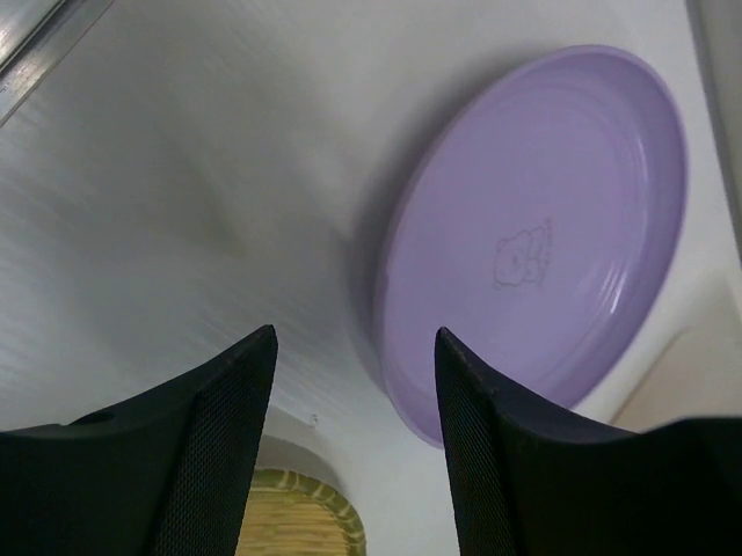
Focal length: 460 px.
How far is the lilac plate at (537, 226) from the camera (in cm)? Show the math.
True span: about 20.7 cm
Edges: (425, 439), (633, 57)
Span in the image = sqrt((633 - 425)^2 + (439 - 57)^2) = 435 px
Distance = focal length * true span / span in the image = 460 * 20.7 / 435 = 21.9 cm
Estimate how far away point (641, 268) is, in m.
0.296
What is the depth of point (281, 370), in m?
0.190
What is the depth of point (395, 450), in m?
0.244
